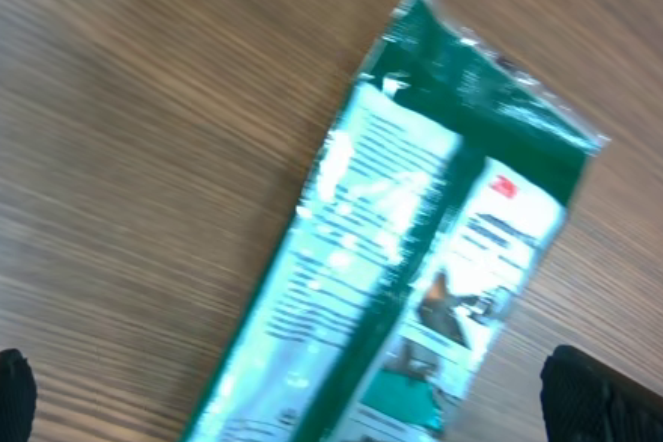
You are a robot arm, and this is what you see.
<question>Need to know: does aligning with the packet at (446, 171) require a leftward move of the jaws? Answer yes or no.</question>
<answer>No.</answer>
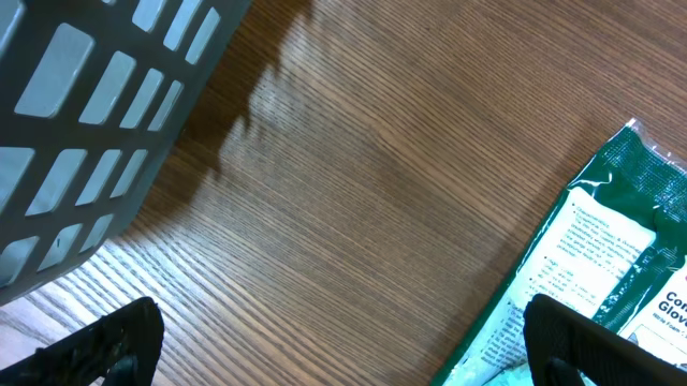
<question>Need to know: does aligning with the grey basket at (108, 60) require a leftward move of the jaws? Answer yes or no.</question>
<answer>Yes.</answer>
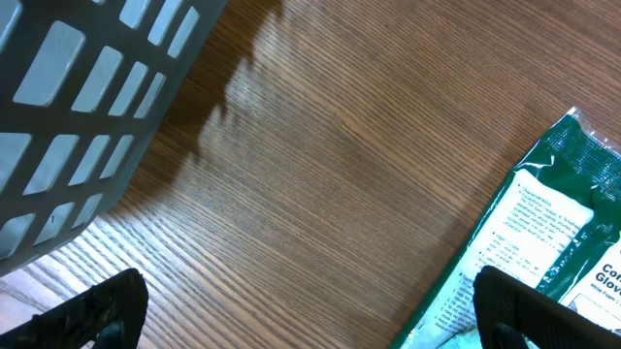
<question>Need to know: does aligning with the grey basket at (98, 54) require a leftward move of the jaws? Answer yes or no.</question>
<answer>Yes.</answer>
